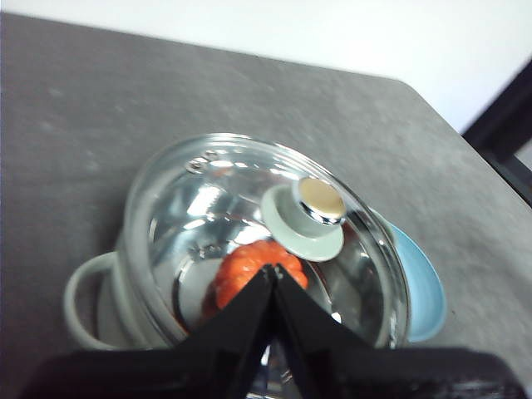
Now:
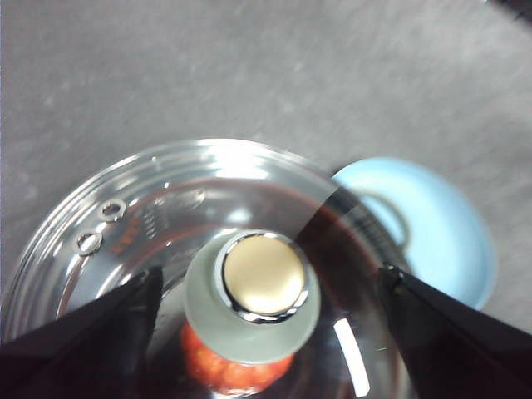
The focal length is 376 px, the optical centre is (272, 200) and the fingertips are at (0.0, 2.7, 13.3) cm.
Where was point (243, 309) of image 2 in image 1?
[311, 210]
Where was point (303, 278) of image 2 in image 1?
[343, 210]
